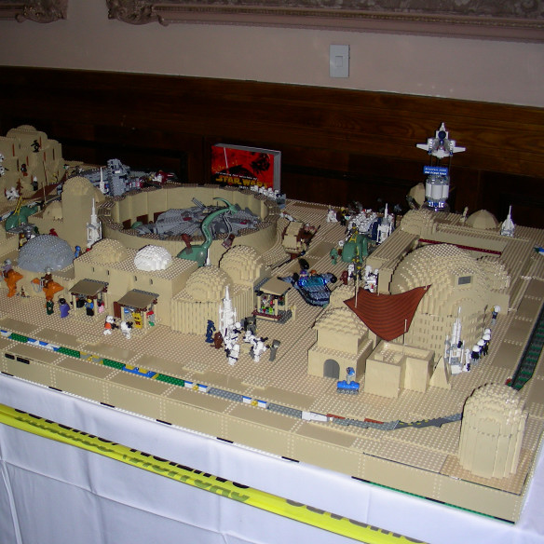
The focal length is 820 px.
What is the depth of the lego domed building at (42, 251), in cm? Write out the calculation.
Endpoints: (18, 254), (74, 255)
Actual size ≈ 13.6 cm
Size in pixels = √((74 − 18)² + (255 − 254)²) = 56 px
Depth = focal length × actual size / size in pixels = 820 × 13.6 / 56 = 199.1 cm
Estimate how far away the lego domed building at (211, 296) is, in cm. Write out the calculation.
Endpoints: (170, 302), (254, 302)
Actual size ≈ 17.9 cm
Size in pixels = 254 − 170 = 84 px
Depth = focal length × actual size / size in pixels = 820 × 17.9 / 84 = 174.7 cm
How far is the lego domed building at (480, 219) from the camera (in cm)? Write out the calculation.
Endpoints: (467, 218), (498, 224)
Actual size ≈ 8.7 cm
Size in pixels = √((498 − 467)² + (224 − 218)²) = 32 px
Depth = focal length × actual size / size in pixels = 820 × 8.7 / 32 = 222.9 cm
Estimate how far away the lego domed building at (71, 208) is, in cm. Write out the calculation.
Endpoints: (89, 181), (40, 232)
Actual size ≈ 19.3 cm
Size in pixels = √((89 − 40)² + (232 − 181)²) = 71 px
Depth = focal length × actual size / size in pixels = 820 × 19.3 / 71 = 222.9 cm
